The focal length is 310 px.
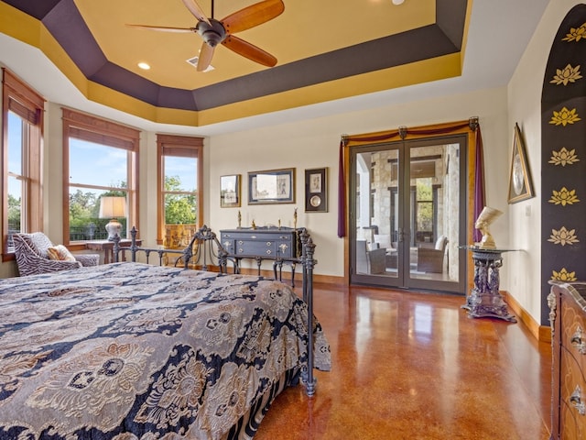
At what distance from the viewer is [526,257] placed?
3371 mm

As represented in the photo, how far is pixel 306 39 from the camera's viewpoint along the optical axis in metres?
3.96

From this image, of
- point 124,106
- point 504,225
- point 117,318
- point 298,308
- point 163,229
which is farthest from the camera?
point 163,229

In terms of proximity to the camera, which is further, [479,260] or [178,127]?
[178,127]

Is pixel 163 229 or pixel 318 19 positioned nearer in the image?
pixel 318 19

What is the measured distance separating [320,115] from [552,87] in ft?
10.5

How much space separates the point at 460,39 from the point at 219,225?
5036 millimetres

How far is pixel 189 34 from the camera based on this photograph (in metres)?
3.88

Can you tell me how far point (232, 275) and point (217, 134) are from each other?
488 centimetres

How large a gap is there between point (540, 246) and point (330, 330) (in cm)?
214

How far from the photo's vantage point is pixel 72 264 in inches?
152

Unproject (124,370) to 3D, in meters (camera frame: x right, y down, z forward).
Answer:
(-0.51, 0.45, 0.92)

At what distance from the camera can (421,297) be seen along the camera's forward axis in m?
4.39

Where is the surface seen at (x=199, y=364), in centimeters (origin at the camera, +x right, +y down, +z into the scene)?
(-36, 55, 117)

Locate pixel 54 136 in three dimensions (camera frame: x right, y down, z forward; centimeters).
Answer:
(-366, -129, 469)

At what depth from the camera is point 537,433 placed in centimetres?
160

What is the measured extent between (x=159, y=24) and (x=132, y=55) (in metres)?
1.00

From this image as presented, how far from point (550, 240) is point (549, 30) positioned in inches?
72.0

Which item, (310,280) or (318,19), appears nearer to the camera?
(310,280)

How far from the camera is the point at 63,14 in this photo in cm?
338

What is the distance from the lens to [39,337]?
3.37 feet

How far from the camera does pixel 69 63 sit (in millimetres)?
3912

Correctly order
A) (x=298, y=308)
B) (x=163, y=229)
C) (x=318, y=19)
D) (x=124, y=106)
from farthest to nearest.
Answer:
(x=163, y=229) → (x=124, y=106) → (x=318, y=19) → (x=298, y=308)
